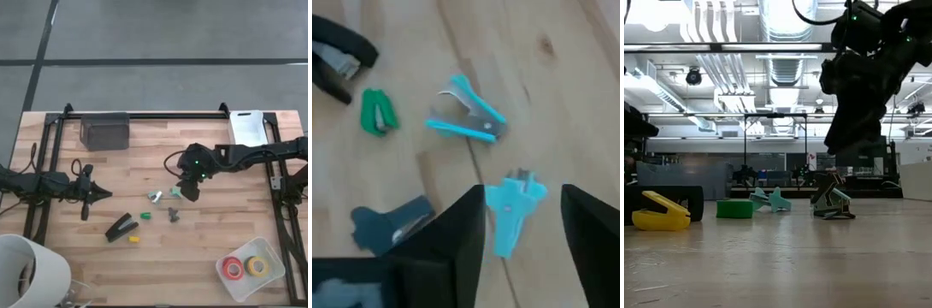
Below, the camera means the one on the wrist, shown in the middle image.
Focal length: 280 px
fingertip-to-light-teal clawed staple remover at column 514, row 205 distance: 2.1 inches
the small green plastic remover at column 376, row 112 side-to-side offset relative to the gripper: 4.5 inches to the left
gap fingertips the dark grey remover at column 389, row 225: 4.3 inches
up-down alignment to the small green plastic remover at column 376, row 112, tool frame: 0.3 inches up
